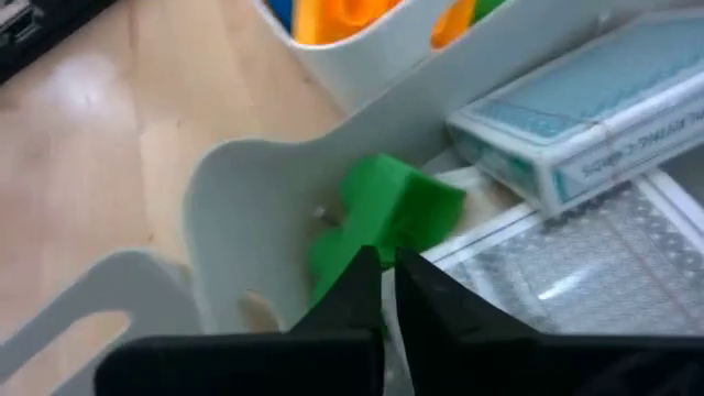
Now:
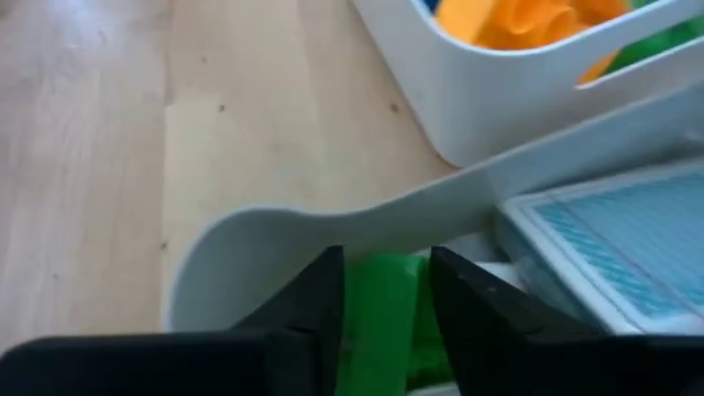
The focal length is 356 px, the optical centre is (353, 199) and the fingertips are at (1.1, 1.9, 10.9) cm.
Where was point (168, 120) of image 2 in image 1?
[143, 144]
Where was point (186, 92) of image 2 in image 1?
[153, 122]
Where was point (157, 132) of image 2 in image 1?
[136, 154]
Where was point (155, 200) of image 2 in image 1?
[141, 204]
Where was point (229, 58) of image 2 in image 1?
[180, 88]
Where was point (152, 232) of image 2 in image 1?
[142, 229]
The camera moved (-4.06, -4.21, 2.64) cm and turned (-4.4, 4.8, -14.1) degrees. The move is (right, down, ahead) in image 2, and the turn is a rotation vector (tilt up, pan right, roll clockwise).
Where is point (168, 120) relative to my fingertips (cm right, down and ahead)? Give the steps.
In image 1: (143, 144)
Lens distortion: small
Corrected for the turn = (143, 144) rotated by (4.4, -4.8, 14.1) degrees = (121, 55)
Disparity in y = 55 - 120 = -65 px
Pixels from centre = 55 - 199 = -144 px
Depth = (focal length * move down - pixels from centre * move ahead) / disparity = (356 * (-4.21) - (-144) * 2.64) / (-65) = (-1498.76 - (-380.16)) / (-65) = -1118.6 / (-65) = 17.2 cm
Right of the camera = (x - centre x) * depth / focal length = (168 - 353) * 17.2 / 356 = -8.9 cm
Down from the camera = (y - centre y) * depth / focal length = (120 - 199) * 17.2 / 356 = -3.8 cm
Offset = (right, down, depth) - fingertips = (-8.9, -3.8, 17.2) - (1.1, 1.9, 10.9) = (-10.0, -5.7, 6.3) cm
Would closing now pinch that exact spot? no
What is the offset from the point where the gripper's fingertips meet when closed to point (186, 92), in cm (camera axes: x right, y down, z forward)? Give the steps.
In image 1: (153, 122)
Lens distortion: small
Corrected for the turn = (153, 122) rotated by (4.4, -4.8, 14.1) degrees = (137, 34)
Disparity in y = 34 - 92 = -58 px
Pixels from centre = 34 - 199 = -165 px
Depth = (focal length * move down - pixels from centre * move ahead) / disparity = (356 * (-4.21) - (-165) * 2.64) / (-58) = (-1498.76 - (-435.6)) / (-58) = -1063.16 / (-58) = 18.3 cm
Right of the camera = (x - centre x) * depth / focal length = (186 - 353) * 18.3 / 356 = -8.6 cm
Down from the camera = (y - centre y) * depth / focal length = (92 - 199) * 18.3 / 356 = -5.5 cm
Offset = (right, down, depth) - fingertips = (-8.6, -5.5, 18.3) - (1.1, 1.9, 10.9) = (-9.7, -7.4, 7.4) cm
Would closing now pinch that exact spot? no
